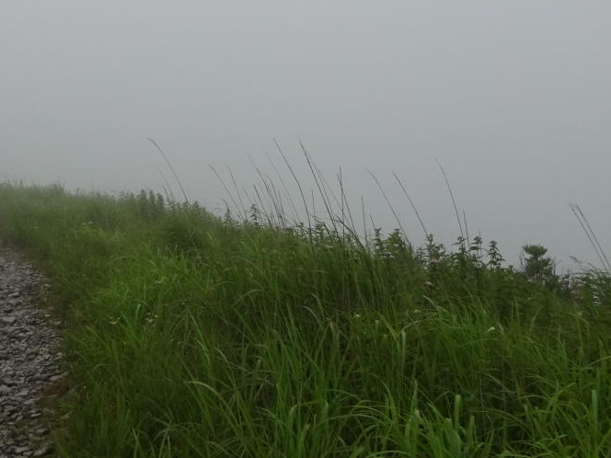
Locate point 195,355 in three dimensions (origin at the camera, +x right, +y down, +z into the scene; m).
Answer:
(-0.84, 0.93, 4.35)

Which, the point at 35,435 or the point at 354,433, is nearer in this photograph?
the point at 354,433

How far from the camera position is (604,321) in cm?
445

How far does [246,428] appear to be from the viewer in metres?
3.44

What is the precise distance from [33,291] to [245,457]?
20.5 ft

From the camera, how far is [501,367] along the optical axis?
3700 mm

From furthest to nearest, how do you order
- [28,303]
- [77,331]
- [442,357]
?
[28,303] > [77,331] > [442,357]

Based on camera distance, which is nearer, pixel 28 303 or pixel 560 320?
pixel 560 320

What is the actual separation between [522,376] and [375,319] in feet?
3.04

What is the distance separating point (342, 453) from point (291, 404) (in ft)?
1.61

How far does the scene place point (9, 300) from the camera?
784 cm

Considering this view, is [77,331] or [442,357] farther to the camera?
[77,331]

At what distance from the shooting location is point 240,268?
538 centimetres

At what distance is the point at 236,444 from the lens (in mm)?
3326

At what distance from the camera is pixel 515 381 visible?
355cm

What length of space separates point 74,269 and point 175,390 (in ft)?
16.6

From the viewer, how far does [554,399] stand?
312 centimetres

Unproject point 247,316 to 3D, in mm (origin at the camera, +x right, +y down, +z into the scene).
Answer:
(-498, 703, 4812)

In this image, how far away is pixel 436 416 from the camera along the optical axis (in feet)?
9.50

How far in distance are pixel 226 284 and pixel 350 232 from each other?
1.18m

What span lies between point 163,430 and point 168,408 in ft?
0.73

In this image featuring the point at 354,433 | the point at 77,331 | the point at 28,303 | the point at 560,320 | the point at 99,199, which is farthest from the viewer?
the point at 99,199

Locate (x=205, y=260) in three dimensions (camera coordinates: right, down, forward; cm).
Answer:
(-120, 38, 687)
